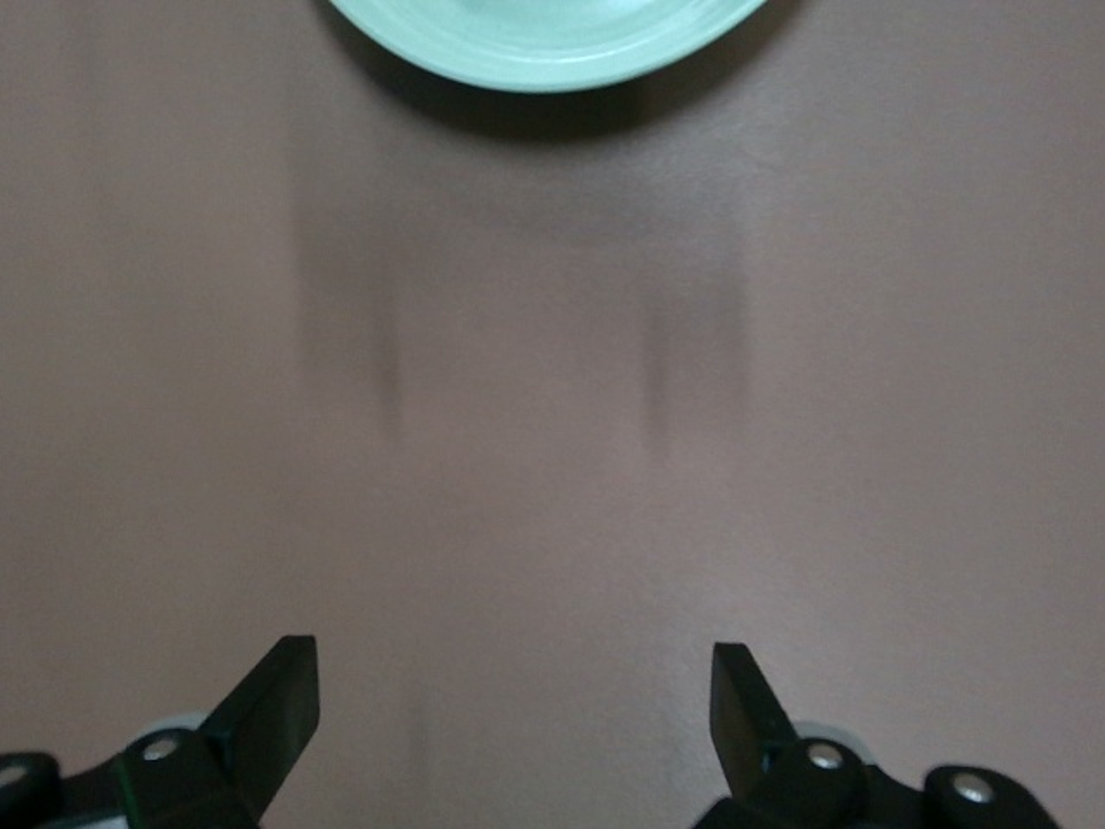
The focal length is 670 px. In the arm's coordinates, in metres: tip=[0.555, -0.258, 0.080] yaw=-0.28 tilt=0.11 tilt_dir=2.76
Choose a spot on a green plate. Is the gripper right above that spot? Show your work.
Green plate: pixel (496, 44)
Where the gripper would land: (556, 572)
Error right in the image ≈ -0.015 m
Error up in the image ≈ 0.184 m
Image right, in the arm's axes = (cos(yaw), sin(yaw)) = (cos(-0.28), sin(-0.28)) = (0.961, -0.276)
Image up, in the arm's axes = (-sin(yaw), cos(yaw)) = (0.276, 0.961)
Move = error right * image right + error up * image up = -0.015 * (0.961, -0.276) + 0.184 * (0.276, 0.961) = (0.036, 0.181) m
Target = tip + move = (0.555, -0.258) + (0.036, 0.181) = (0.591, -0.077) m
Length of the move = sqrt(0.036^2 + 0.181^2) = 0.185 m
Lined up (within 0.02 m)? 0.185 >= 0.02, so no
